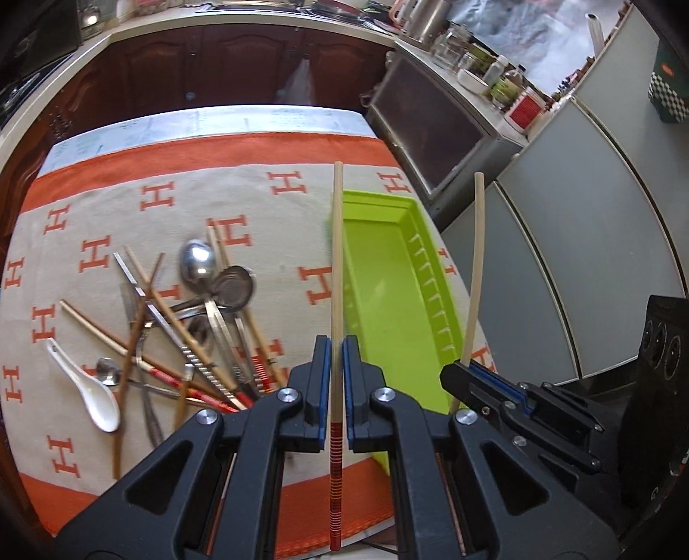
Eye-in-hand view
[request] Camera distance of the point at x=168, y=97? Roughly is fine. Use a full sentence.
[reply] Measured from the camera, the point at x=168, y=97 is 68 centimeters away.
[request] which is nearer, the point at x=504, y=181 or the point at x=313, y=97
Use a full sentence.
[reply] Comparing how far the point at x=504, y=181 and the point at x=313, y=97 are from the camera, the nearer is the point at x=504, y=181.
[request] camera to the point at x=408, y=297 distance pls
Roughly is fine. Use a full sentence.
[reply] In this image, the depth of the point at x=408, y=297 is roughly 31 centimeters.
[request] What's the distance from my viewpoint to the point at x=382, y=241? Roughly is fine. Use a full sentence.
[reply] From where the picture was taken, the point at x=382, y=241 is about 34 centimeters away.
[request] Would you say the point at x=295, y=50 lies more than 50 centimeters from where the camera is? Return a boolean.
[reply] True
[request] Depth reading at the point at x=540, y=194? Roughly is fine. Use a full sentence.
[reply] The estimated depth of the point at x=540, y=194 from the camera is 47 centimeters.
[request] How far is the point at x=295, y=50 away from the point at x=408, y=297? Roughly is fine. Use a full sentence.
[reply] Taking depth into account, the point at x=295, y=50 and the point at x=408, y=297 are 96 centimeters apart.
